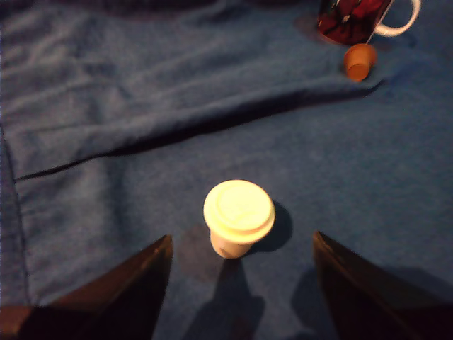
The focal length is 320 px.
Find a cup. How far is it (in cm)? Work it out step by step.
Position in the image: (238, 209)
Opposite edges: (211, 190), (257, 240)
Apparent span = sqrt((257 - 211)^2 + (240 - 190)^2) = 68 px
Real span ≈ 3.4 cm
Distance from the camera = focal length * real span / apparent span = 320 * 3.4 / 68 = 16.0 cm
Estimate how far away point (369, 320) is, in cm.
8.4
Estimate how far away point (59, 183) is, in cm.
18.9
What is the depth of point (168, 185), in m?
0.21
